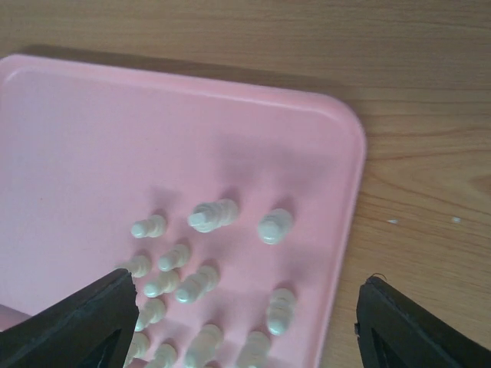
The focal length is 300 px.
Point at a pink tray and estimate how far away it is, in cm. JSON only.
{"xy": [108, 146], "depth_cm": 23.1}
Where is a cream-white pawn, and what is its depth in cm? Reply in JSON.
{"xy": [178, 257], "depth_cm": 21.4}
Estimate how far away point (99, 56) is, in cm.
23.8
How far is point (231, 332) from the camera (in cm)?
20.5
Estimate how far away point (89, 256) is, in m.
0.23
